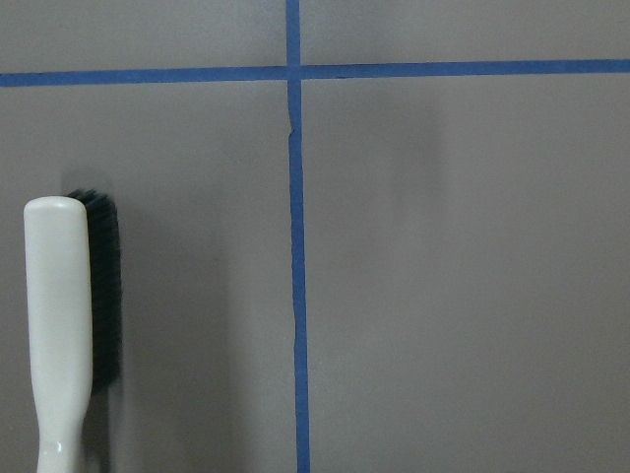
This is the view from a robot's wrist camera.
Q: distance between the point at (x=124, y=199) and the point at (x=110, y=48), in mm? 112 millimetres
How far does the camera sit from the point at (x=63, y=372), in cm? 29 centimetres
